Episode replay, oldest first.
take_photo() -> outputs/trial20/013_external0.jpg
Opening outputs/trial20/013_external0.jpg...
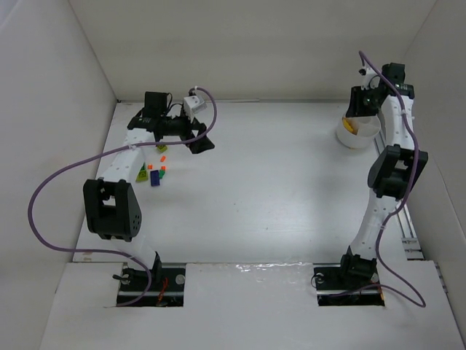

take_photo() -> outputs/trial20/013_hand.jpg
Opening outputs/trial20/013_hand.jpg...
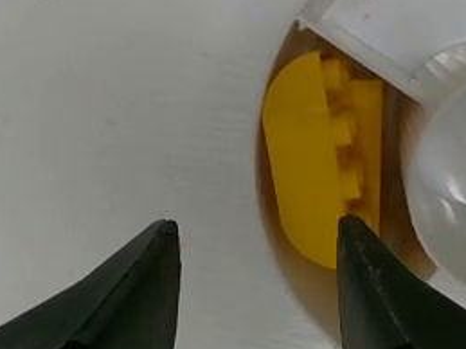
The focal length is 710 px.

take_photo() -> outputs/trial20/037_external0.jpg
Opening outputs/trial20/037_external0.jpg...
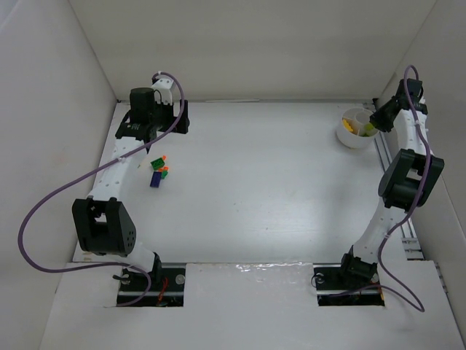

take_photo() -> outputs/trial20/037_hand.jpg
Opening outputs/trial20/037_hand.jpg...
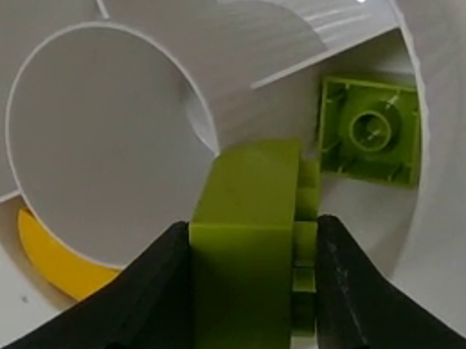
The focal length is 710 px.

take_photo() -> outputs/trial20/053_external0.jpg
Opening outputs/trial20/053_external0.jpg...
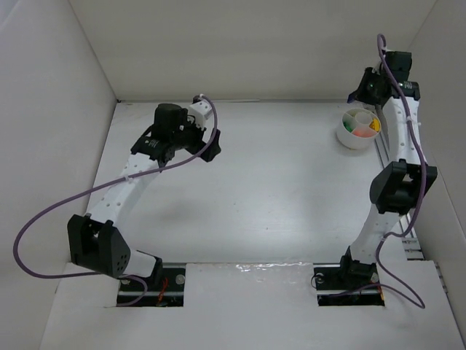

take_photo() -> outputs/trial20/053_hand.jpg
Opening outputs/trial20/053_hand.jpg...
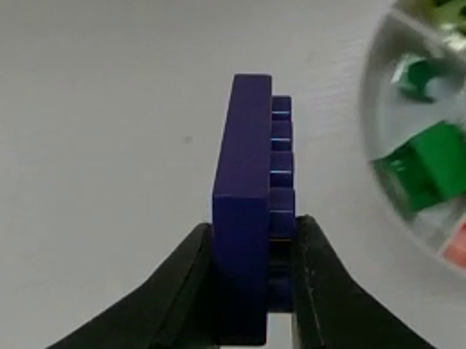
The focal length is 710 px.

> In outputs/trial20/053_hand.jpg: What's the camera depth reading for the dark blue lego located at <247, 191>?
13.5 cm.
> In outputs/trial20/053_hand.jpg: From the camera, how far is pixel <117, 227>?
43.1 cm.
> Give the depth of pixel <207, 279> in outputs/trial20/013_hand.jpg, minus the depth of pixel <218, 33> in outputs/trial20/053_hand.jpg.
-9.6 cm.
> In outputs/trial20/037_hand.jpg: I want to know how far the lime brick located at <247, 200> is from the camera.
14.3 cm.
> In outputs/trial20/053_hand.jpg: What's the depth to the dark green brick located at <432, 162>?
30.6 cm.
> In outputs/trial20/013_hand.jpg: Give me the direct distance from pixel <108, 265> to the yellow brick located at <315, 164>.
9.4 cm.
